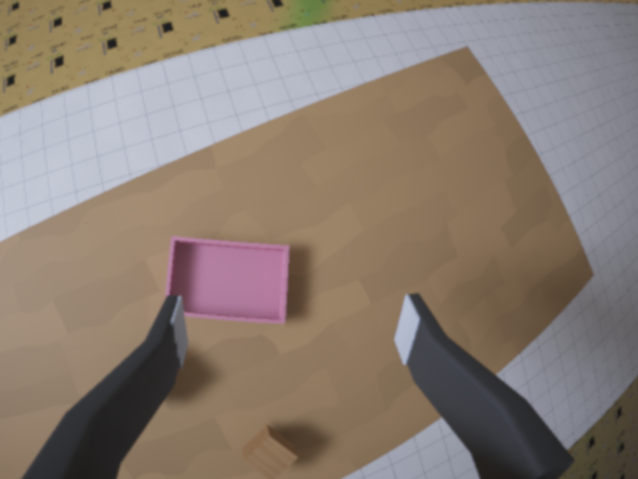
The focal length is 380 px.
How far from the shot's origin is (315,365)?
300 millimetres

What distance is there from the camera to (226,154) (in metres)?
0.312

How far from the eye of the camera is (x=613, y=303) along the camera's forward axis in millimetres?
379

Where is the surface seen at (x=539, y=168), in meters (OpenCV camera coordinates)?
(0.255, -0.070, 0.381)

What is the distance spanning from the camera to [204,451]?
0.270m

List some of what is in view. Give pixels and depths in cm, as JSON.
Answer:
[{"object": "tray", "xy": [229, 279], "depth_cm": 29.4}]

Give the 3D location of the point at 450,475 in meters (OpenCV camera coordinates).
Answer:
(0.132, 0.230, 0.307)

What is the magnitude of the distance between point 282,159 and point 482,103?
0.782 feet

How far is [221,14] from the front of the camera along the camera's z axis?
121.2 centimetres

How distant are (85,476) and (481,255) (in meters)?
0.351

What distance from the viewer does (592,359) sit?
36.0 cm

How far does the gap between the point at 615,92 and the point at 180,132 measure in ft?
2.091

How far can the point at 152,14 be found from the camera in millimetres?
1157

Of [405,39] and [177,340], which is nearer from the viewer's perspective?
[177,340]

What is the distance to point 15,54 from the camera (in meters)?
1.014

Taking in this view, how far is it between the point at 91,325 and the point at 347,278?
21.6 centimetres
